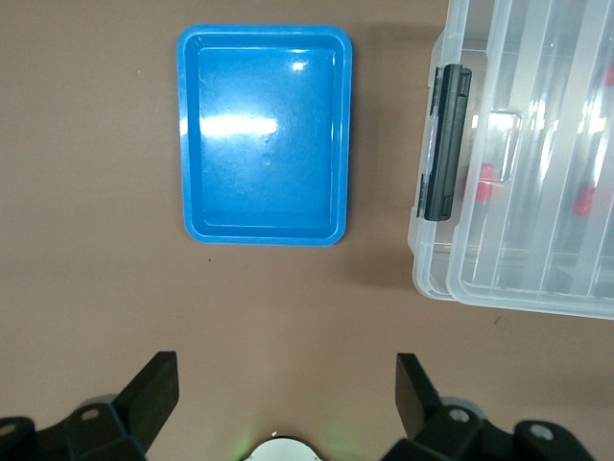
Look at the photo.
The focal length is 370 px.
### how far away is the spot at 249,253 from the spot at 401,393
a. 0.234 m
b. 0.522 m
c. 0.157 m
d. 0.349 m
b. 0.522 m

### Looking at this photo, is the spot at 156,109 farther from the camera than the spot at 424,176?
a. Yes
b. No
a. Yes

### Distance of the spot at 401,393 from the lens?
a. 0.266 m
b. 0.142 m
b. 0.142 m

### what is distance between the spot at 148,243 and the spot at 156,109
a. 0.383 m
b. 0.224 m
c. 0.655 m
b. 0.224 m

